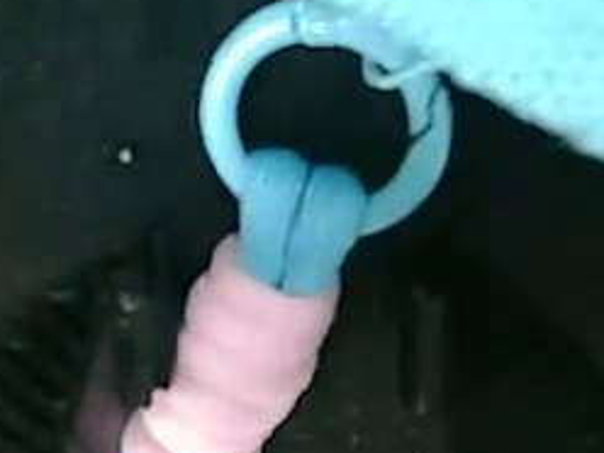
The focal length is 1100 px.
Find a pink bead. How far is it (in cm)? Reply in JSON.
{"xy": [252, 339], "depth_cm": 12.1}
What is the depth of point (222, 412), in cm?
12.5
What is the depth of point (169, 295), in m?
0.130
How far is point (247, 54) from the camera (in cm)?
11.6
